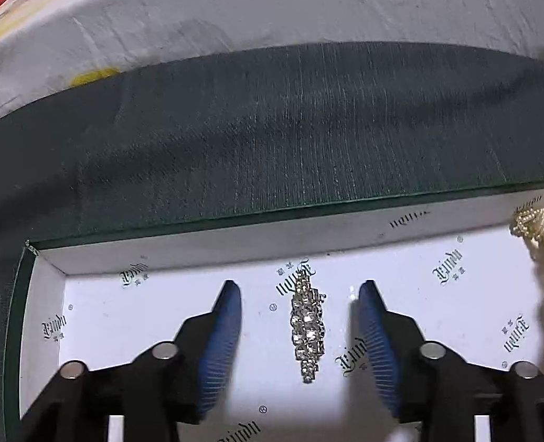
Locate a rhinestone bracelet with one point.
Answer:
(308,330)

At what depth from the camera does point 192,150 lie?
203 millimetres

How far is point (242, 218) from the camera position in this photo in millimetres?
121

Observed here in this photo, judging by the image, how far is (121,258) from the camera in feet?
0.463

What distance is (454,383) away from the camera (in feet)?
0.207

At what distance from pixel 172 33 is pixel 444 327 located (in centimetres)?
32.2

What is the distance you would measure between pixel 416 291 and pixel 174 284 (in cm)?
10.8

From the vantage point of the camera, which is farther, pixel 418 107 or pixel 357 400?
pixel 418 107

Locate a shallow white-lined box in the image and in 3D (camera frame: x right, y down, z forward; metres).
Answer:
[174, 251], at (-0.044, 0.014, 0.139)

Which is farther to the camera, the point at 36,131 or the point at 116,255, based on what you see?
the point at 36,131

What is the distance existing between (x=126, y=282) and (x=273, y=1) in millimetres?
261

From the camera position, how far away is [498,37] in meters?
0.240

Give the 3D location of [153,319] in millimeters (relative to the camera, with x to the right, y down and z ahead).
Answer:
(-54, 45, 135)

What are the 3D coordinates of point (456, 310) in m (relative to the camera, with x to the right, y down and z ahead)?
(0.080, 0.041, 0.122)

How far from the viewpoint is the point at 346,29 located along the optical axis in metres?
0.260

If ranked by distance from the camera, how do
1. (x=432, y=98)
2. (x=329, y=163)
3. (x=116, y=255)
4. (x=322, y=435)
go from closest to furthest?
(x=322, y=435), (x=116, y=255), (x=329, y=163), (x=432, y=98)

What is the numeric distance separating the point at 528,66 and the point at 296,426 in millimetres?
376

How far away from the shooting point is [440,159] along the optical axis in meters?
0.182

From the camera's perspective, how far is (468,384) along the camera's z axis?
6.2cm
